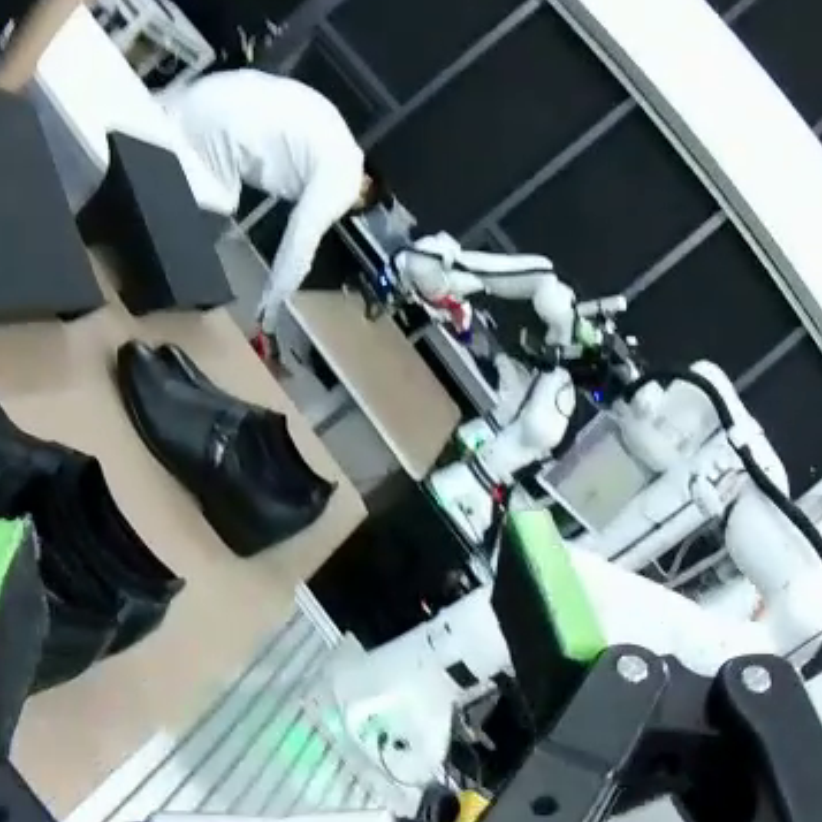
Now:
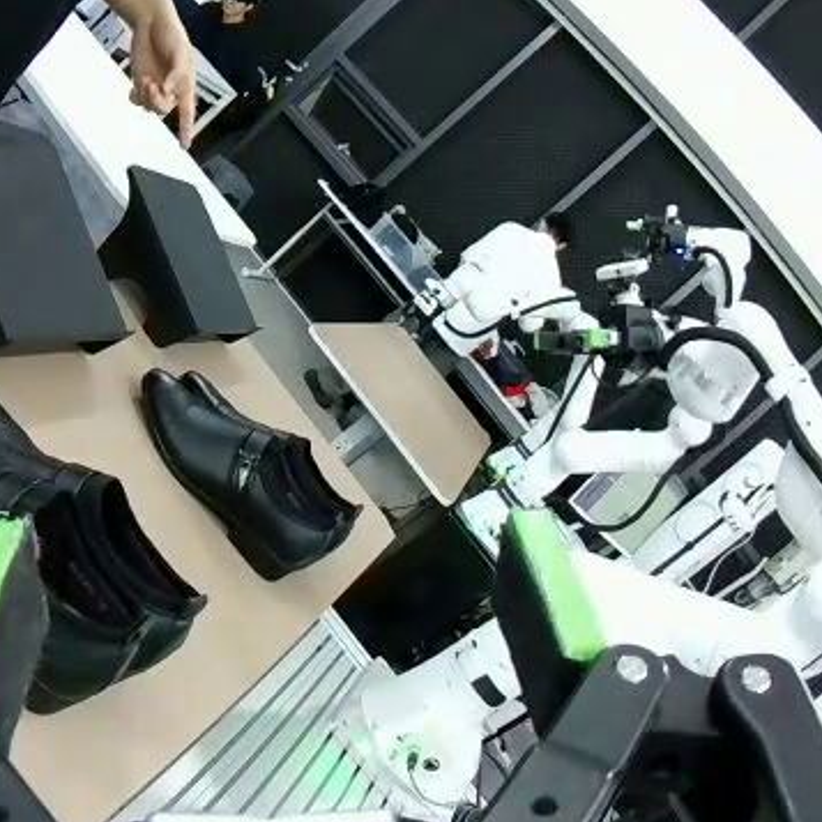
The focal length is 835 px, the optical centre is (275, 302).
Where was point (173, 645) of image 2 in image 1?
[150, 627]
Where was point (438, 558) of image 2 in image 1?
[408, 531]
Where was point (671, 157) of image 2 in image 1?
[649, 135]
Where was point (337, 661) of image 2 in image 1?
[308, 638]
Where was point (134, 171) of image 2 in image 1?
[115, 137]
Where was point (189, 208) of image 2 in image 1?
[169, 174]
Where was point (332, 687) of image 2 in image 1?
[303, 664]
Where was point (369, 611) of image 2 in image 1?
[336, 580]
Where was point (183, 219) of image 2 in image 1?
[161, 186]
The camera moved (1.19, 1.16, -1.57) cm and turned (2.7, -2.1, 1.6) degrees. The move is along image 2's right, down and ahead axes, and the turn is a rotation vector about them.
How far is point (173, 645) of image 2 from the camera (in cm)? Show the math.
Match in image 1: (150, 627)
Lens distortion: too large to triangulate
Depth by eye: about 54.4 cm
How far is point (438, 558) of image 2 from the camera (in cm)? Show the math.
Match in image 1: (408, 531)
Lens distortion: too large to triangulate
Depth by eye: about 205.7 cm
